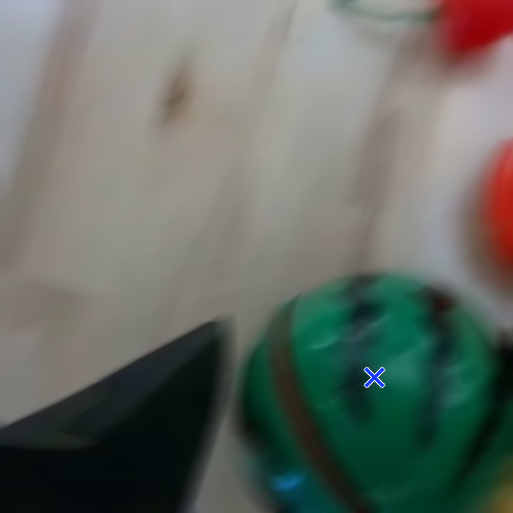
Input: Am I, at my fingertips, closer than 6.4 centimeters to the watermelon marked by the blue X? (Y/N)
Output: Y
